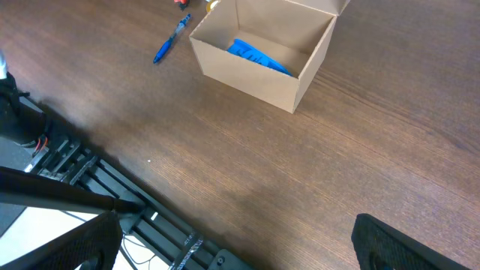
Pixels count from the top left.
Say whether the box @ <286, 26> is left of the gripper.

no

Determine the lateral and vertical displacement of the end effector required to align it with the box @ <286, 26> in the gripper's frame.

right by 8.6 centimeters, then up by 6.6 centimeters

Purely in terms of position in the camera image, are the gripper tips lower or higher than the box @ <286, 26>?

lower

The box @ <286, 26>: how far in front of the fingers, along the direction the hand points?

41.7 centimeters

